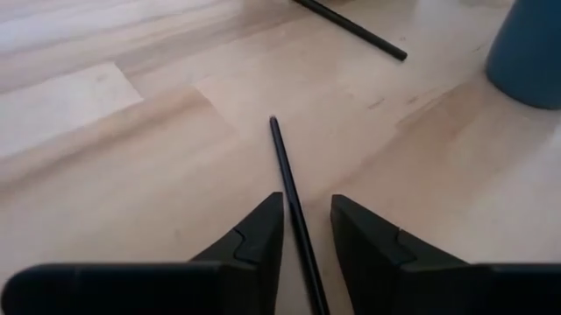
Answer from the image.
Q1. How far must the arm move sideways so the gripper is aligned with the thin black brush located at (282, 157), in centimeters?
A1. 1.0 cm left

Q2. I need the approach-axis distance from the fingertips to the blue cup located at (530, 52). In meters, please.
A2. 0.058 m

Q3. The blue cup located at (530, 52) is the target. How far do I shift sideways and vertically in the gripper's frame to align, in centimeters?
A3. 11.6 cm right, 5.8 cm up

